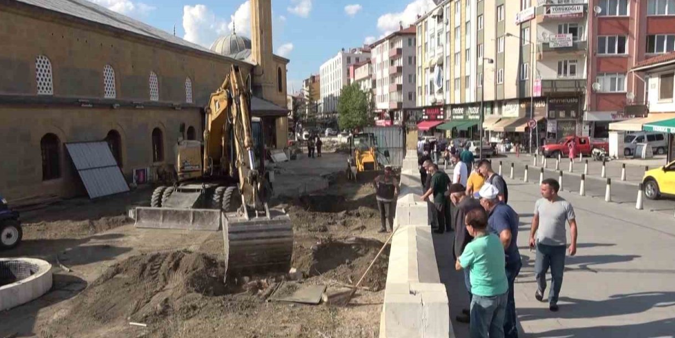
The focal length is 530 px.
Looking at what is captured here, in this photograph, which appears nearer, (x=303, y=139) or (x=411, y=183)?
(x=411, y=183)

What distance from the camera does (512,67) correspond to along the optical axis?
1762 inches

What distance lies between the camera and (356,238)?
10922mm

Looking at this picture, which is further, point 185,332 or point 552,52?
point 552,52

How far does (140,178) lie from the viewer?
2442cm

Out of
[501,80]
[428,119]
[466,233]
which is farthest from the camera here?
[428,119]

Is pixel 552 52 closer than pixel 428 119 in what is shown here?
Yes

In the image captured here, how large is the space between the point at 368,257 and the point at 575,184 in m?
15.0

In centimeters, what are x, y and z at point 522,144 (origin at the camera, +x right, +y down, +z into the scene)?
(1561, -209, 4447)

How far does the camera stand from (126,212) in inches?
651

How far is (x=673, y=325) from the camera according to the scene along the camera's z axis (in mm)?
6200

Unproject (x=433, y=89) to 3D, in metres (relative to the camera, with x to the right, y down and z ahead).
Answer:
(11.96, -9.88, 65.69)

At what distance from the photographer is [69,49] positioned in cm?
2020

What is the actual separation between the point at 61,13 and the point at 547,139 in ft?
114

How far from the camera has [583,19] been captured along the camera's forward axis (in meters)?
39.8

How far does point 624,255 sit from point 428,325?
6750 millimetres

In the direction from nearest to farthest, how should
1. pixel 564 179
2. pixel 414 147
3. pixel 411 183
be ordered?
1. pixel 411 183
2. pixel 564 179
3. pixel 414 147

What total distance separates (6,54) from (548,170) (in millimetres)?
24296

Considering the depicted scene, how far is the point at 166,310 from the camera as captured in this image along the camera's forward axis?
24.2 ft

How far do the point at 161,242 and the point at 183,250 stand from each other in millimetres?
2469

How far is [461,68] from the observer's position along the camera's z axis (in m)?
55.3

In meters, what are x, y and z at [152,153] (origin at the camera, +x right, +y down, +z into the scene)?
(-9.15, -0.78, 26.06)

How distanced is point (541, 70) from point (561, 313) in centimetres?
3816
